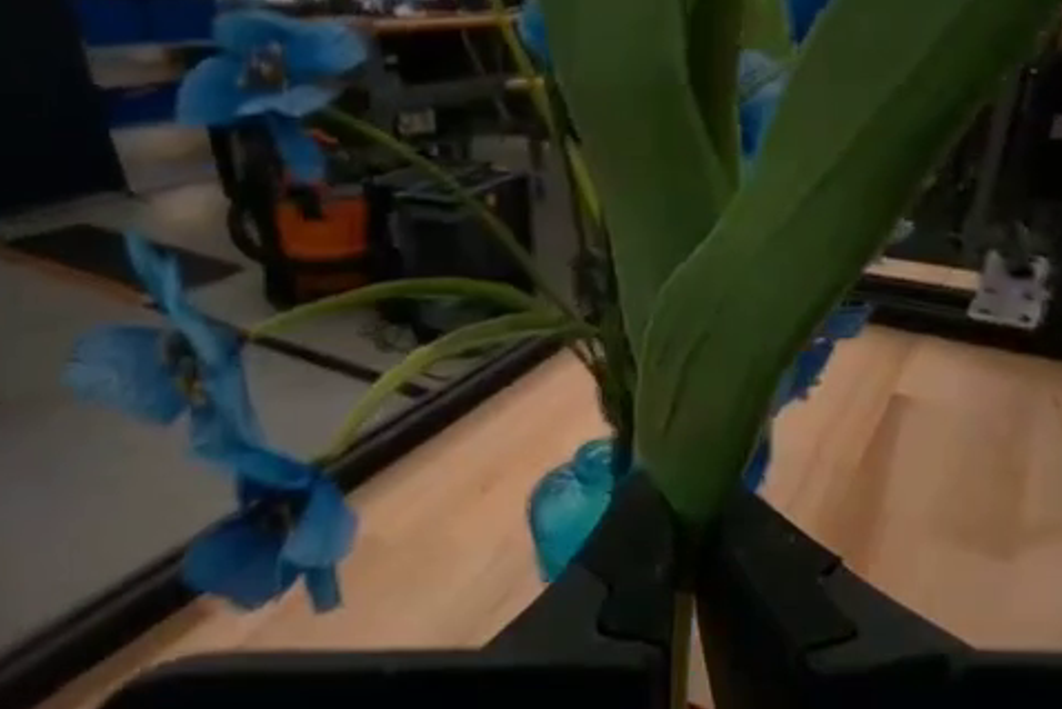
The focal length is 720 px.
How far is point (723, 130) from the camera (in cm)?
10.2
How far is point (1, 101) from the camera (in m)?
3.49
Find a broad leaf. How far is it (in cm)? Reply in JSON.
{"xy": [616, 21], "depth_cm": 9.3}
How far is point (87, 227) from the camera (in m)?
3.75
